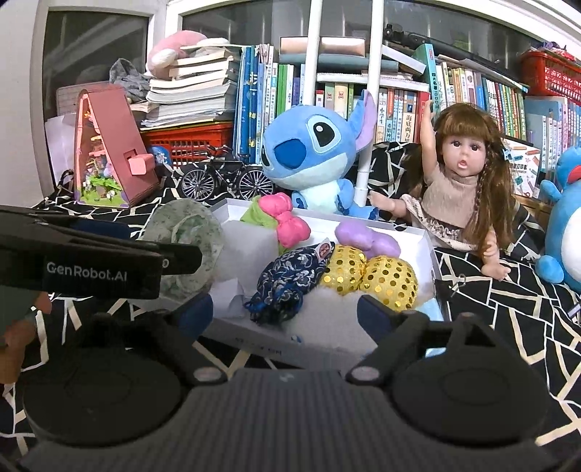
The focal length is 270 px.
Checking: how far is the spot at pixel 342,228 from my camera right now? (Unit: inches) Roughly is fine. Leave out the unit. 11
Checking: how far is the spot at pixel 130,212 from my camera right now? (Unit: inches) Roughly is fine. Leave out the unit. 17
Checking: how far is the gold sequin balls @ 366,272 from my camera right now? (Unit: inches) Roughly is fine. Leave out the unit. 10
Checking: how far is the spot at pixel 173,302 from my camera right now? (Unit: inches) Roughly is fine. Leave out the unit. 8
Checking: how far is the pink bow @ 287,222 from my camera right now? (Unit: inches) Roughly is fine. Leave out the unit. 12
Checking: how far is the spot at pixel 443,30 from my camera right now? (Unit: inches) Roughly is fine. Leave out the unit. 19
